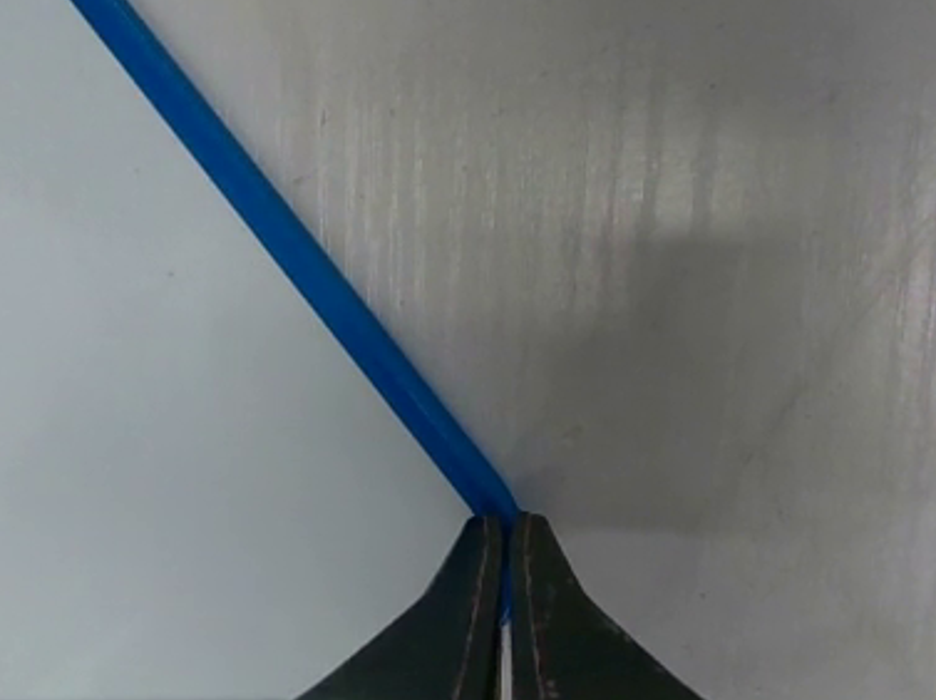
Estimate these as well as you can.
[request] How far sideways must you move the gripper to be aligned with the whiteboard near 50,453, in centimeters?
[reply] 8.2 cm to the left
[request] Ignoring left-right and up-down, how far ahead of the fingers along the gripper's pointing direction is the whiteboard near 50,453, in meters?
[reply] 0.026 m
